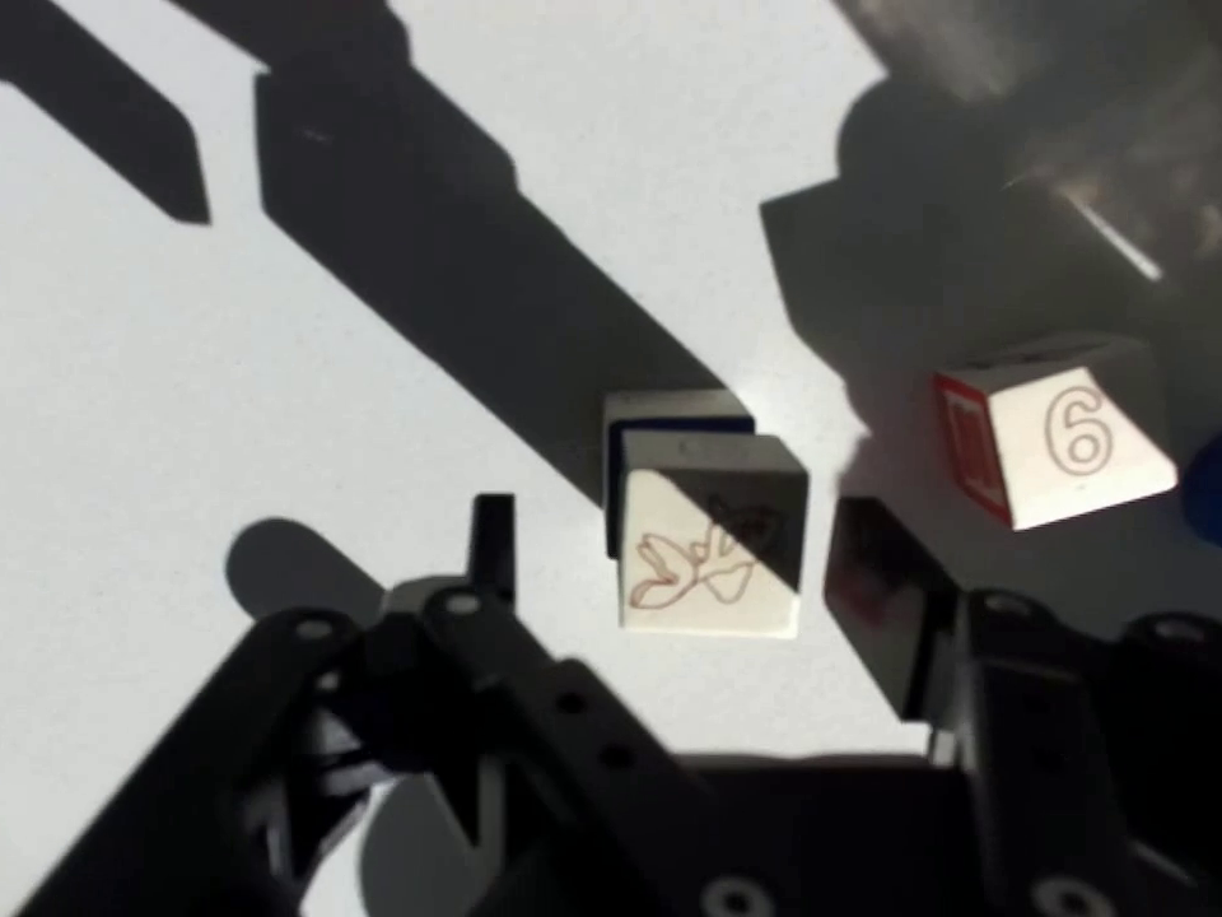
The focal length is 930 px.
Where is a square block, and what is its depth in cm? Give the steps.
Pixel: (713, 530)
Opposite edges: (622, 529), (802, 537)
Size in the image = sqrt((802 - 622)^2 + (537 - 529)^2) = 180 px
Actual size: about 3.0 cm
Distance = focal length * actual size / size in the image = 930 * 3.0 / 180 = 15.5 cm
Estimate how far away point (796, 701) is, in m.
0.229
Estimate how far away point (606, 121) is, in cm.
19.9
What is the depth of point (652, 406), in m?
0.197
